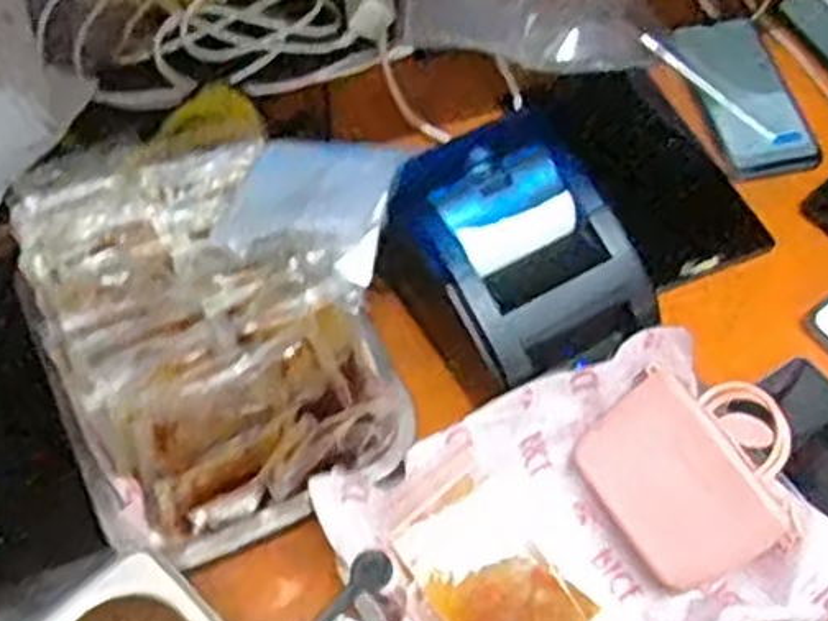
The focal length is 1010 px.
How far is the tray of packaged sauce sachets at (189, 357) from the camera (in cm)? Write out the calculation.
Opposite edges: (210, 149), (210, 562)
True size ≈ 25.4 cm
Apparent size = 562 - 149 = 413 px
Depth = focal length · true size / apparent size = 1010 · 25.4 / 413 = 62.1 cm
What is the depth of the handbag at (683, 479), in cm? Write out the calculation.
Opposite edges: (645, 374), (773, 548)
True size ≈ 13.0 cm
Apparent size = √((773 - 645)² + (548 - 374)²) = 216 px
Depth = focal length · true size / apparent size = 1010 · 13.0 / 216 = 60.8 cm
